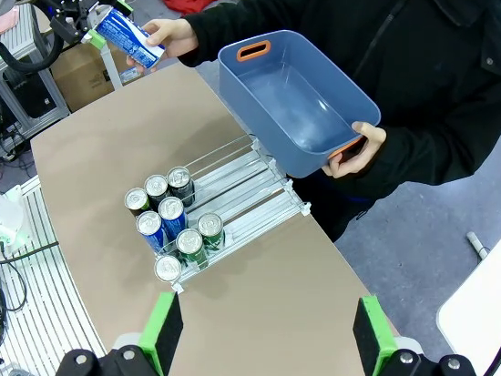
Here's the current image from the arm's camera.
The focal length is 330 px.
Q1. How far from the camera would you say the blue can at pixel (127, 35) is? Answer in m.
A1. 0.469 m

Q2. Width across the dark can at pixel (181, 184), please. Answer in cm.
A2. 5.5 cm

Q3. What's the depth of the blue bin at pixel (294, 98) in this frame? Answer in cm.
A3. 64.6 cm

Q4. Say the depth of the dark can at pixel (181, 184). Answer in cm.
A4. 68.9 cm

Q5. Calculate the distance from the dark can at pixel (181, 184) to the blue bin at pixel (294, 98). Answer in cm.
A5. 30.0 cm

